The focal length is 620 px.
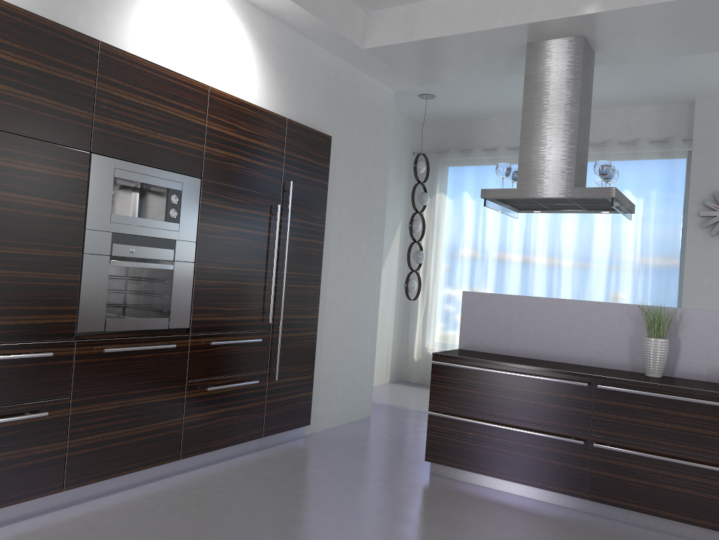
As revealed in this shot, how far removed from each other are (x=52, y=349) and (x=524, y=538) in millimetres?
2686

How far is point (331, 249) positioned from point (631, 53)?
2.81 meters

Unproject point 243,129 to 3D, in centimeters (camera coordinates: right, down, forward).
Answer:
(-80, -96, 429)

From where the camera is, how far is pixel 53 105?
3.12 metres

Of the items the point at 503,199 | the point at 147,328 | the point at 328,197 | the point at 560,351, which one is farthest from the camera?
the point at 328,197

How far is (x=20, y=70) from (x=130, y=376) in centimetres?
172

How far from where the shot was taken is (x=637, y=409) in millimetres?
3679

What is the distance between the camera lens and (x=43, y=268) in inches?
123

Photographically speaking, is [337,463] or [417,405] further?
[417,405]

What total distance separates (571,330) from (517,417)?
769mm

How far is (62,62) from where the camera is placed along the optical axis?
3.15 meters

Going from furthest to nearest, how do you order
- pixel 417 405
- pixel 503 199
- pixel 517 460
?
pixel 417 405
pixel 503 199
pixel 517 460

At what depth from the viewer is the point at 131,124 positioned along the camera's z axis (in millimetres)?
3517

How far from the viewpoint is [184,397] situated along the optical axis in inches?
156

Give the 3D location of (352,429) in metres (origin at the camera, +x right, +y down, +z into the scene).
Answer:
(-0.07, 1.41, 5.50)

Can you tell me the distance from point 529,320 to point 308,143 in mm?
2166

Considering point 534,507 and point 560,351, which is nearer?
point 534,507

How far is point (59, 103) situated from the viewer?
315 cm

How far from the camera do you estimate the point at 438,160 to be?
27.0 feet

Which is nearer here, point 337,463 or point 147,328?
point 147,328

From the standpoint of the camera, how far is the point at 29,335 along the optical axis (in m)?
3.08

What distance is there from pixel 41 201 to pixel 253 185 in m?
1.57

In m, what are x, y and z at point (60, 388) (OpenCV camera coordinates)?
(-1.56, 0.61, 3.24)
